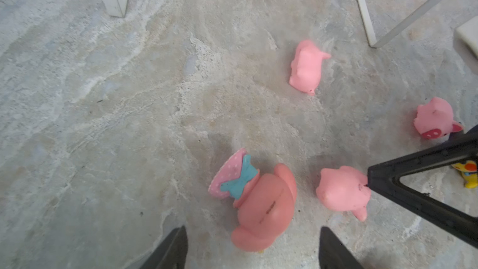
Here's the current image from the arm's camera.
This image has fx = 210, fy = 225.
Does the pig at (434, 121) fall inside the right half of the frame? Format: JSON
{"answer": "yes"}
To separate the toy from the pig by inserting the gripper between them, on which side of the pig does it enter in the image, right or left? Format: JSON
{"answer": "left"}
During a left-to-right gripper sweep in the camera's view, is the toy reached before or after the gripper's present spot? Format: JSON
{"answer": "after"}
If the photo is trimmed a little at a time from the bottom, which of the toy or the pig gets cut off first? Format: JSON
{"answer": "the pig"}
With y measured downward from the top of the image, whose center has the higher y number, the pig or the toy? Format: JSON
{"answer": "the pig"}
